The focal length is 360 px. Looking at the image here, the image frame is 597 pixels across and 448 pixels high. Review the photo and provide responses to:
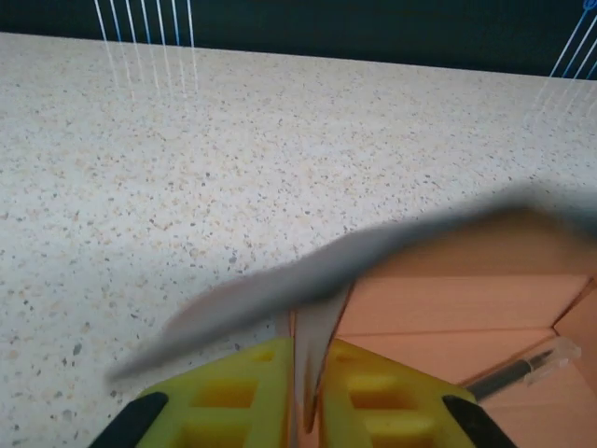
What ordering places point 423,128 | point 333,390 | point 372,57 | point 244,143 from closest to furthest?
point 333,390, point 244,143, point 423,128, point 372,57

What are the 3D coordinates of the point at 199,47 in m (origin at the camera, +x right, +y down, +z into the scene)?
(-0.131, -0.233, 0.477)

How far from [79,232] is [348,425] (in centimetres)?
21.1

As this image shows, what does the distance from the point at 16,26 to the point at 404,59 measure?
1.649 ft

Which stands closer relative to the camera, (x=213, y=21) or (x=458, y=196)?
(x=458, y=196)

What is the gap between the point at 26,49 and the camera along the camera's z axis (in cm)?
40.6

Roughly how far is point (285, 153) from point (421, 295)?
170mm

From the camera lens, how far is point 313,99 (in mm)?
374

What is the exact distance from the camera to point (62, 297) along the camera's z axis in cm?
18.1

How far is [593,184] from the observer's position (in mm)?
302

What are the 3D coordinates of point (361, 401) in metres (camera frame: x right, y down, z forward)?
(0.012, 0.035, 0.071)

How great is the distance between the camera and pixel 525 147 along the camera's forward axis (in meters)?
0.338

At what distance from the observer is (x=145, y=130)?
0.301 m

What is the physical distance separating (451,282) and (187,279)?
13.3 centimetres

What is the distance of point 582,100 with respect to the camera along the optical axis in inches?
17.29

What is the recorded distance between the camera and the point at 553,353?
180mm

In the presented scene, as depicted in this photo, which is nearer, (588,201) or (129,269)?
(129,269)
